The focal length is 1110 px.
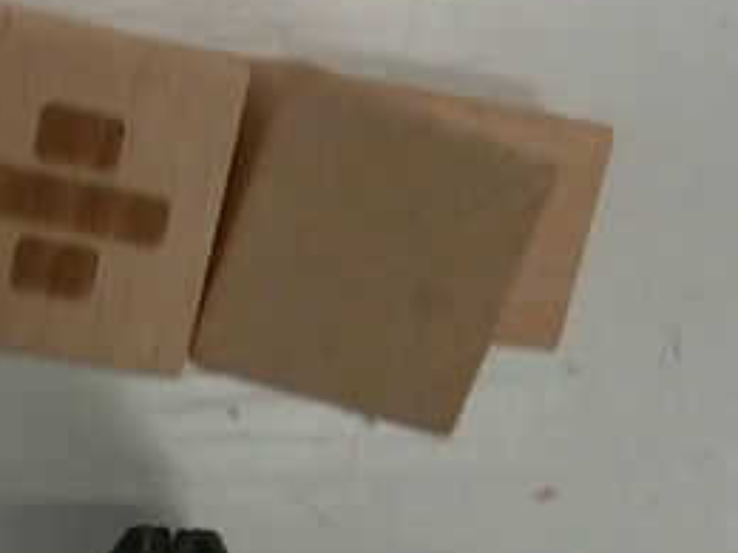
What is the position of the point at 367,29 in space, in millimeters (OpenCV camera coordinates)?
(-1, -32, 153)

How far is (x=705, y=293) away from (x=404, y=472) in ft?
0.182

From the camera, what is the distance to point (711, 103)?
17.5cm

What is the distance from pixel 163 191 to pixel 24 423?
0.058m

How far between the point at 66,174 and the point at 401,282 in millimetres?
36

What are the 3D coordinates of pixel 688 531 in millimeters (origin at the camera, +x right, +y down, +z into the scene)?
(53, 43, 191)

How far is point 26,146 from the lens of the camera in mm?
97

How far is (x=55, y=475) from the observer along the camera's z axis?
0.148 metres

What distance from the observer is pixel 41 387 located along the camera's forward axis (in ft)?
0.476

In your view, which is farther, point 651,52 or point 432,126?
point 651,52

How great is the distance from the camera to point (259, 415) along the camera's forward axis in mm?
158

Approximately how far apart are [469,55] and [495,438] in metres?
0.057

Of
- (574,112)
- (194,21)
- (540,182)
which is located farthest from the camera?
(574,112)

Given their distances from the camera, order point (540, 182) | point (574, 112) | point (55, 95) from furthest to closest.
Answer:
point (574, 112) → point (540, 182) → point (55, 95)

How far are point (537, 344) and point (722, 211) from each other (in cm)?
4.5

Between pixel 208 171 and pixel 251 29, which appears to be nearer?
pixel 208 171

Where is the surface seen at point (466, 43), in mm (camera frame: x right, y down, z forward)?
(13, -31, 159)

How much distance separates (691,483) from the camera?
18.9 cm

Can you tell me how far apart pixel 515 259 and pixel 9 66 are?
54 millimetres

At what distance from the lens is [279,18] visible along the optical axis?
0.148 metres

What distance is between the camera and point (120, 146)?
99 mm

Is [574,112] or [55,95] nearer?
[55,95]

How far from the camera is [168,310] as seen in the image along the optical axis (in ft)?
0.341
